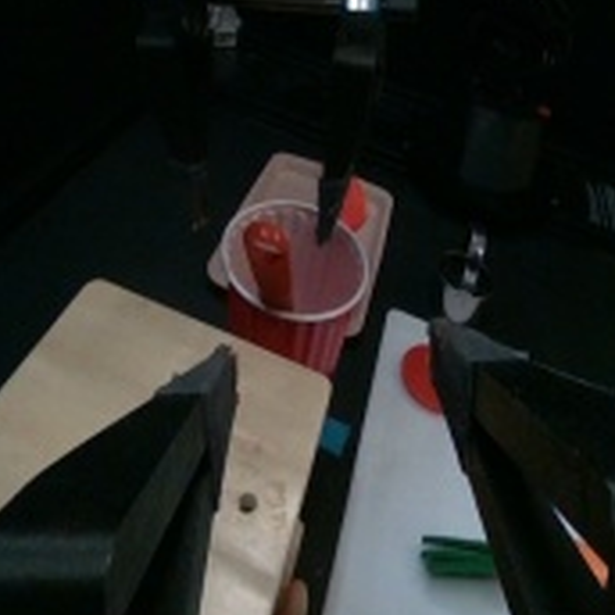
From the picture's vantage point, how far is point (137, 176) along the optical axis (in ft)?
2.000

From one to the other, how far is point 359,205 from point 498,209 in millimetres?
182

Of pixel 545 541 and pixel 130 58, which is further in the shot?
pixel 130 58

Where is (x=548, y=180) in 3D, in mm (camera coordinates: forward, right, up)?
(765, 336, 133)

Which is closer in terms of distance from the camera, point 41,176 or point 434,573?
point 434,573

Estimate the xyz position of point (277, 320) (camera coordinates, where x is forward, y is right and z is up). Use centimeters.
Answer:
(35.7, -1.9, -0.6)

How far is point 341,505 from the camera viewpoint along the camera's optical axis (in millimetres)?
408

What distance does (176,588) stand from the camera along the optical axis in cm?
11.0

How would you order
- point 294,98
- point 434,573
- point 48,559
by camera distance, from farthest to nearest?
point 294,98 → point 434,573 → point 48,559

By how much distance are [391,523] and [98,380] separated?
0.224 metres

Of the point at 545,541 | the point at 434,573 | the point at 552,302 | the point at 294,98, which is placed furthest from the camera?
the point at 294,98

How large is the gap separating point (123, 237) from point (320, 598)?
0.321m

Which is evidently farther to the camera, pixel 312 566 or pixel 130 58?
pixel 130 58

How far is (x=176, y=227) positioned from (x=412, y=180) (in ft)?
1.053

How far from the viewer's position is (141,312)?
319mm

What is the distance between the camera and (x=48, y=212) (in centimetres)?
54.3

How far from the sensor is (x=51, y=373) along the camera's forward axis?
0.924ft

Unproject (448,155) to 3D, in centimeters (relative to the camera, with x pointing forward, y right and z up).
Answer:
(73.7, 18.9, 15.3)

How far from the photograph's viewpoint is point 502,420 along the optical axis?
0.106m

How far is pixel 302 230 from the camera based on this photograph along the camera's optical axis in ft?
1.402

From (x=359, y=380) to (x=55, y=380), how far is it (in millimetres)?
273

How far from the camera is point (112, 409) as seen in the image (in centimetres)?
27.6

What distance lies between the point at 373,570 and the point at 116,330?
0.680 feet
